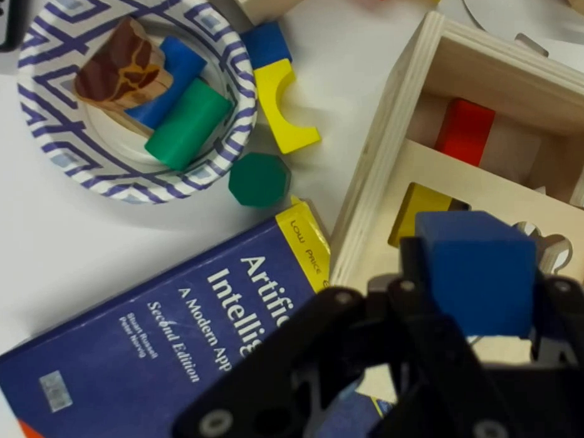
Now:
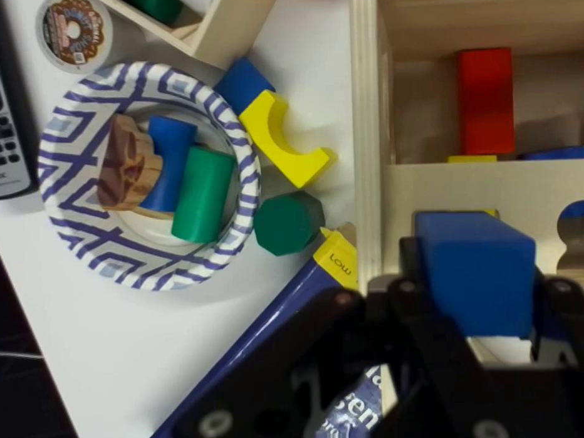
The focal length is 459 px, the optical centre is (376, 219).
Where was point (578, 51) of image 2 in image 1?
[536, 134]
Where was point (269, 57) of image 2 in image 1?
[294, 31]
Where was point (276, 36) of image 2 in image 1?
[307, 17]
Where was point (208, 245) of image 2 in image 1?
[174, 173]
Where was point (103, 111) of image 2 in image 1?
[117, 9]
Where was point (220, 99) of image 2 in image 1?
[243, 49]
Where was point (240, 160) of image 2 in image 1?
[240, 108]
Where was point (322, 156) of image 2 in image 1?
[312, 134]
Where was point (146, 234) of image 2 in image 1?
[108, 139]
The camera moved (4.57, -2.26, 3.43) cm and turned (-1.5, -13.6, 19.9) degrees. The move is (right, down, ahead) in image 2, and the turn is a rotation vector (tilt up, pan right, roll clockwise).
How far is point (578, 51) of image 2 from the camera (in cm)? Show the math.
In image 1: (536, 134)
Lens distortion: small
Corrected for the turn = (536, 134) rotated by (1.5, 13.6, -19.9) degrees = (623, 36)
Parallax in x = 623 - 578 = 45 px
Pixels from centre = 623 - 376 = 247 px
Depth = (focal length · move right - pixels from centre · move ahead) / parallax = (459 · 4.57 - 247 · 3.43) / 45 = (2097.63 - 847.21) / 45 = 1250.42 / 45 = 27.8 cm
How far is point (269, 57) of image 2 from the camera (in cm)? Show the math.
In image 1: (294, 31)
Lens distortion: small
Corrected for the turn = (294, 31) rotated by (1.5, 13.6, -19.9) degrees = (342, 43)
Parallax in x = 342 - 269 = 73 px
Pixels from centre = 342 - 376 = -34 px
Depth = (focal length · move right - pixels from centre · move ahead) / parallax = (459 · 4.57 - (-34) · 3.43) / 73 = (2097.63 - (-116.62)) / 73 = 2214.25 / 73 = 30.3 cm
